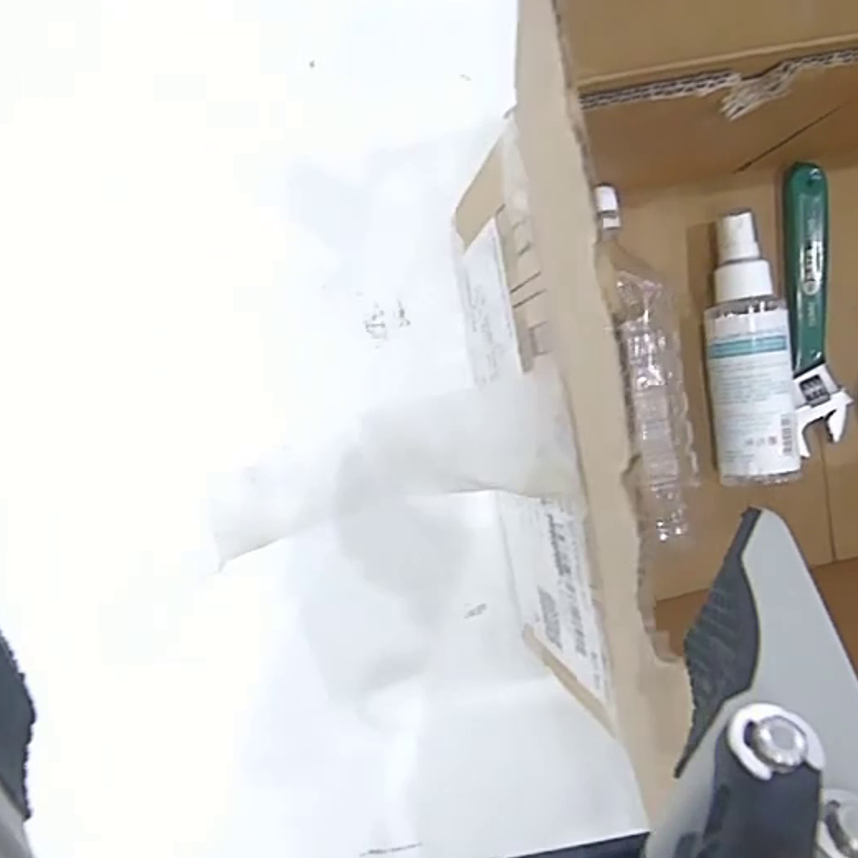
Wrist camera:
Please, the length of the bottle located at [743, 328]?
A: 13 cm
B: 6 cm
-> A
